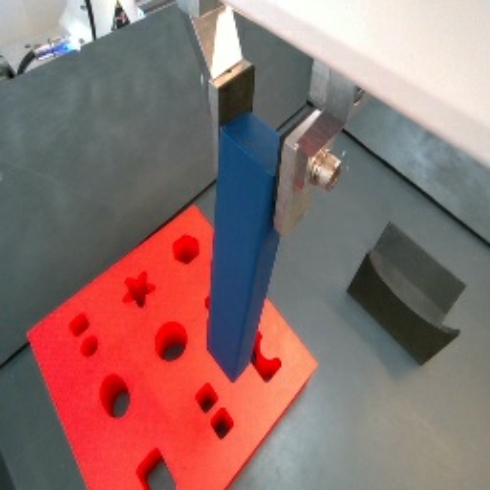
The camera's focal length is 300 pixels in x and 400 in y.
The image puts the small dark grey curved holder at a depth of 44.3 centimetres.
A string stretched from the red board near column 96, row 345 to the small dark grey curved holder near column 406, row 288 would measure 42.7 centimetres.
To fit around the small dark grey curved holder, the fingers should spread 15.1 centimetres.
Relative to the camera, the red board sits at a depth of 34.4 centimetres.
